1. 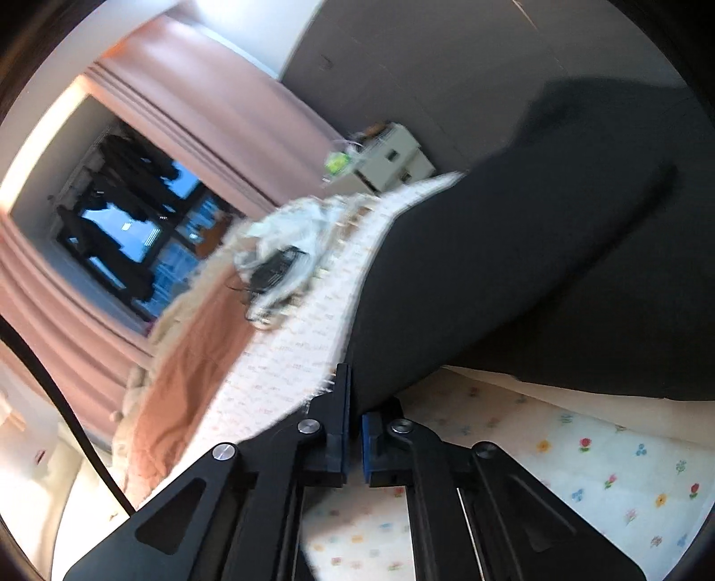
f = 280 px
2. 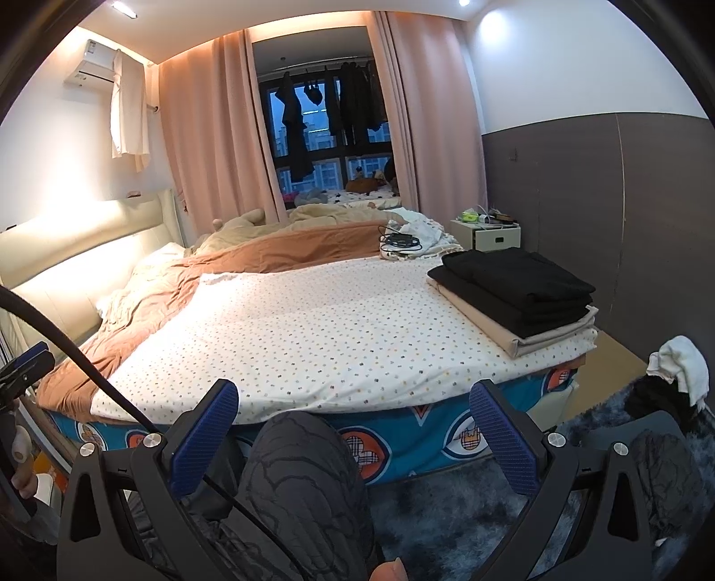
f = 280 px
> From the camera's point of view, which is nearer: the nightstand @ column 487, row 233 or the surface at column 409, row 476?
The surface at column 409, row 476 sits closer.
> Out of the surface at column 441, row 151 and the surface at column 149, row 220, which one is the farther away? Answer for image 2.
The surface at column 441, row 151 is further away.
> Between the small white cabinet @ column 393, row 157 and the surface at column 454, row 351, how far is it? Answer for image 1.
approx 1.072 m
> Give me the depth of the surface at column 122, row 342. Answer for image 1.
I'd say 1.016 m.
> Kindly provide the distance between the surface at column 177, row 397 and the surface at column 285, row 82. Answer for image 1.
Best guess: 1.657 m.
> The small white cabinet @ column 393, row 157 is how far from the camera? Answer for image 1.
Looks like 0.976 m.
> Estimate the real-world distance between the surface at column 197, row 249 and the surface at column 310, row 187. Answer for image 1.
I'd say 1.140 m.
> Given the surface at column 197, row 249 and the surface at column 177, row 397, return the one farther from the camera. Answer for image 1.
The surface at column 197, row 249 lies farther out.
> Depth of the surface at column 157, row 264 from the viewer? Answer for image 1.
Roughly 1.734 m from the viewpoint.
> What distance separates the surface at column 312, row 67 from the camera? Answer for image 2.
Approximately 1.944 m.
